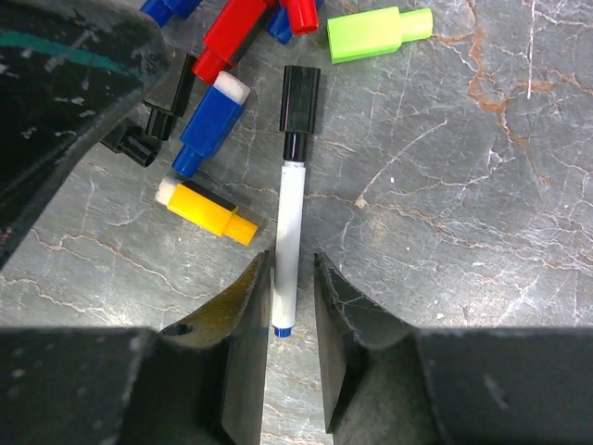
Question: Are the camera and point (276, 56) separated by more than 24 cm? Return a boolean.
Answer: False

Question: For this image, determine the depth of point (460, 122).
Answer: 13.6 cm

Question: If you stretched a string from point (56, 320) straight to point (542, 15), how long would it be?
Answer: 23.5 cm

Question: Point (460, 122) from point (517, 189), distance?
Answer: 3.5 cm

